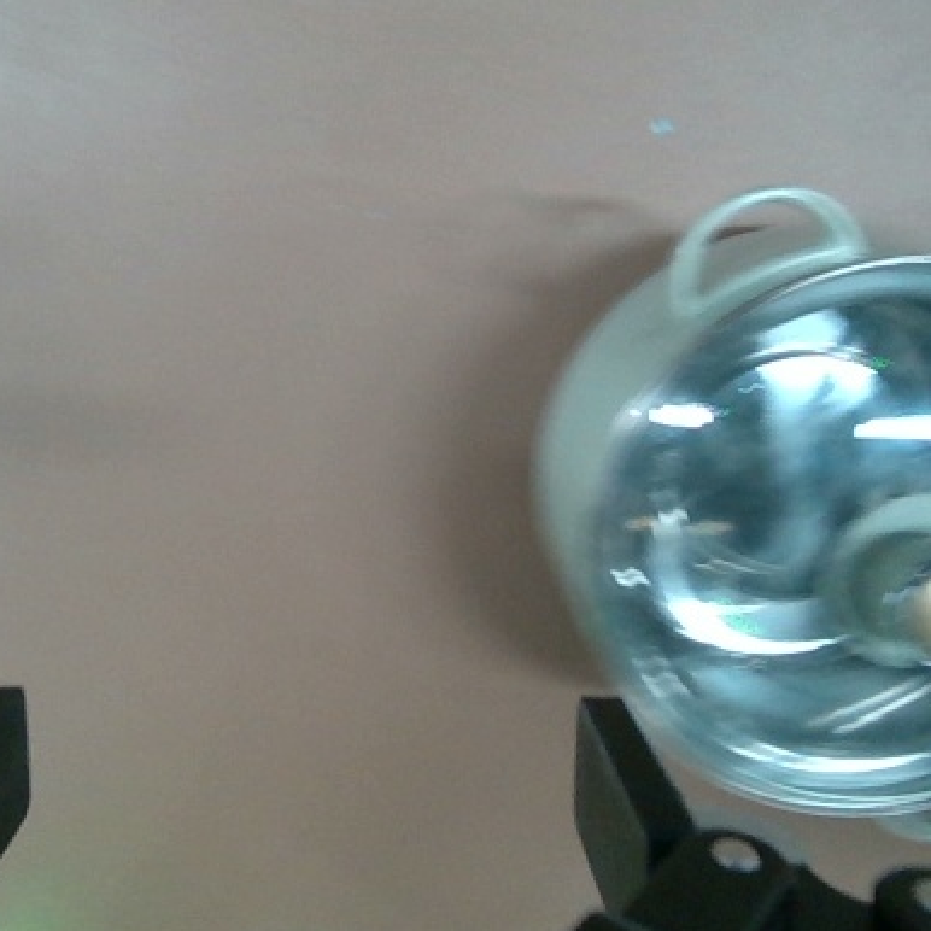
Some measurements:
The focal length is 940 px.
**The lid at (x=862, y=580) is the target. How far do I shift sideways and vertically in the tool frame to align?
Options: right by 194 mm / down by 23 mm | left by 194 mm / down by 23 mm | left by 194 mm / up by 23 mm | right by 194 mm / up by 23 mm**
right by 194 mm / down by 23 mm

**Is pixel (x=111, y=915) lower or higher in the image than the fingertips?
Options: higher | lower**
lower

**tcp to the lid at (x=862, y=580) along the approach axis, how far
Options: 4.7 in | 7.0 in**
7.0 in

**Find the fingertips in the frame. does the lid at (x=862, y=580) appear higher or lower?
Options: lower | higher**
higher

